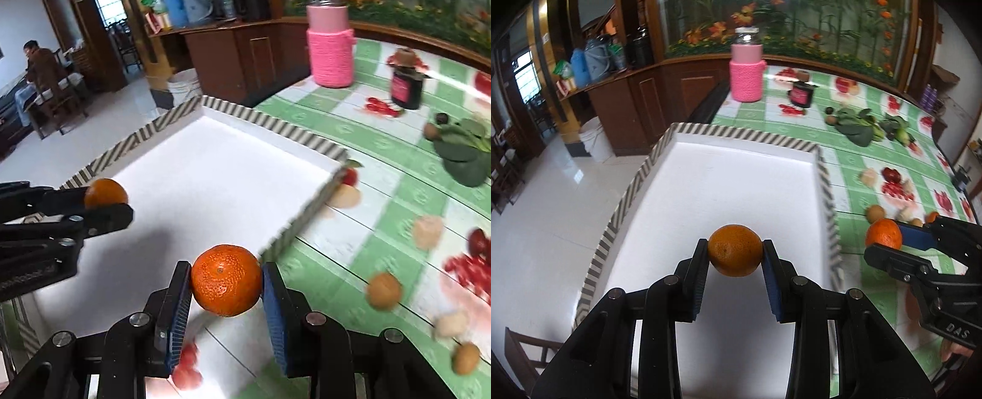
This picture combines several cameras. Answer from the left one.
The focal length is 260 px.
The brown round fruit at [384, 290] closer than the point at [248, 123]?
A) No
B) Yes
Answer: B
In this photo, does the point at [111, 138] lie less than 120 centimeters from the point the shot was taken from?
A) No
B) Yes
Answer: A
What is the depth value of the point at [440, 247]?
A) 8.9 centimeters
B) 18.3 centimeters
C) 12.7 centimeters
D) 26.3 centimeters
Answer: B
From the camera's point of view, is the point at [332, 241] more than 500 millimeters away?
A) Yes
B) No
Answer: B
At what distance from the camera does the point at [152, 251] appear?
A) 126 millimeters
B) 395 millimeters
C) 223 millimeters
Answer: C
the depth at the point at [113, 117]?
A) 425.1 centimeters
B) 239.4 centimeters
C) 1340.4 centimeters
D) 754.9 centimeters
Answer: B
